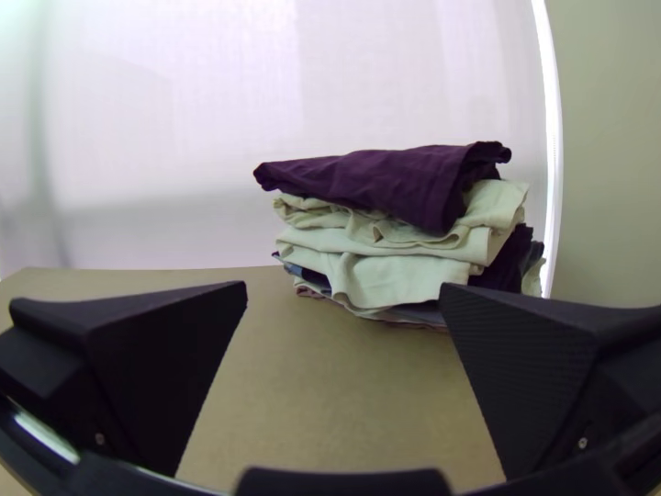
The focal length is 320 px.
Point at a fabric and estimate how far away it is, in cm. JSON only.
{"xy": [376, 283], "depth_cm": 31.1}
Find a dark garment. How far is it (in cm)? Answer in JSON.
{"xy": [409, 183], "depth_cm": 27.9}
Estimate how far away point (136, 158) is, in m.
0.613
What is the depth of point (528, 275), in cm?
29.9
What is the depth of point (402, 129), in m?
0.621
